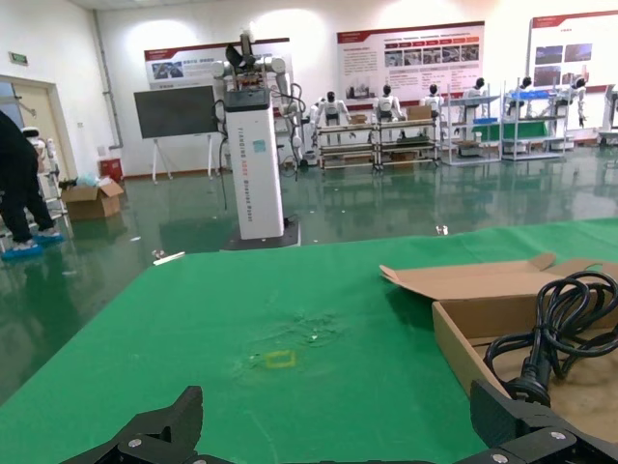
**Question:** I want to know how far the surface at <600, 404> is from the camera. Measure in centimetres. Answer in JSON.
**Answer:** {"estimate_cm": 37.9}

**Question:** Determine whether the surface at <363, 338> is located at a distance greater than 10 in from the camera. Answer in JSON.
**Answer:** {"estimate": true}

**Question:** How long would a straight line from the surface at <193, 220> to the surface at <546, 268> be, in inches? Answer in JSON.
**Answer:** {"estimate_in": 151.1}

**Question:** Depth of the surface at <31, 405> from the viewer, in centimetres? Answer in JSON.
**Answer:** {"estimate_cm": 45.5}

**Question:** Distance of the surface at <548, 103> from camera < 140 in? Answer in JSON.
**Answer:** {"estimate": false}

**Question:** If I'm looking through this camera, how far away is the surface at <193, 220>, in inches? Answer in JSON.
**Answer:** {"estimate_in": 162.6}

